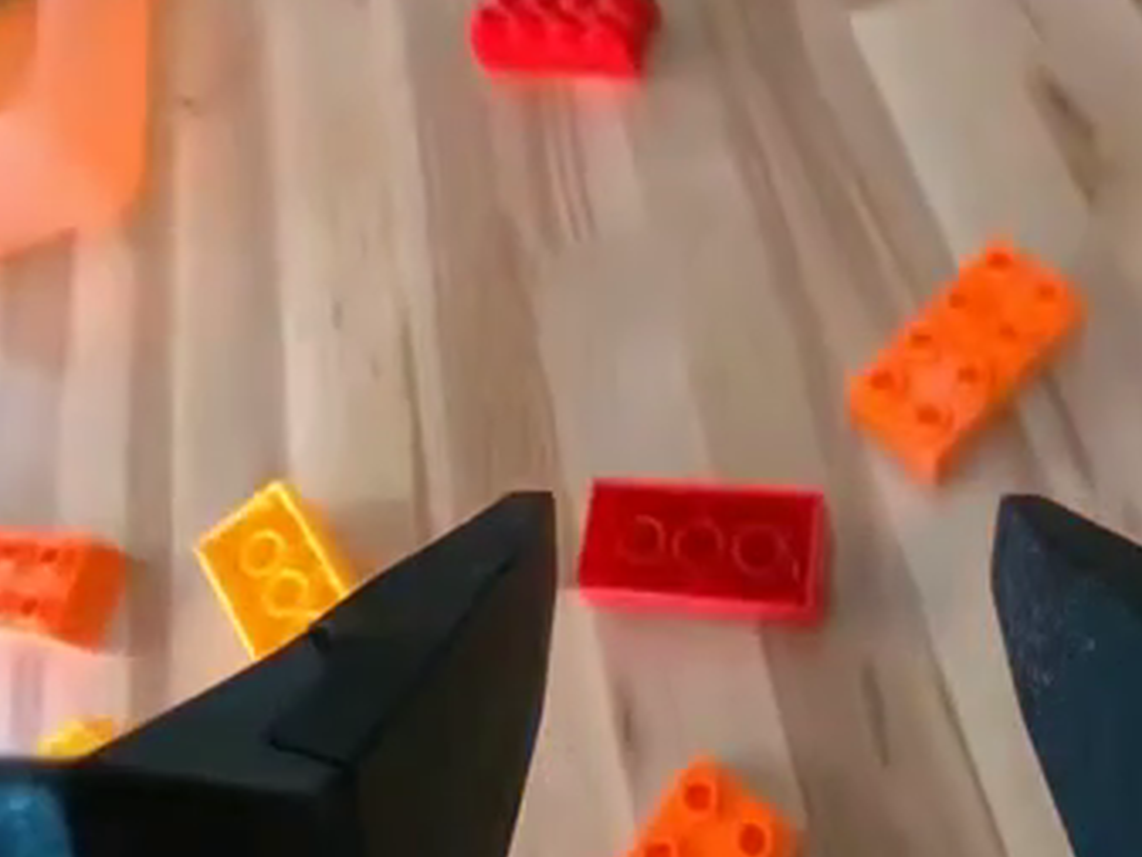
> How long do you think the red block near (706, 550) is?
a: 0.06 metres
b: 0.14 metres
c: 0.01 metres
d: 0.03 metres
a
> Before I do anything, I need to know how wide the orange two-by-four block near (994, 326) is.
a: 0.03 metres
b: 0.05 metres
a
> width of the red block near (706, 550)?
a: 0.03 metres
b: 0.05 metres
a
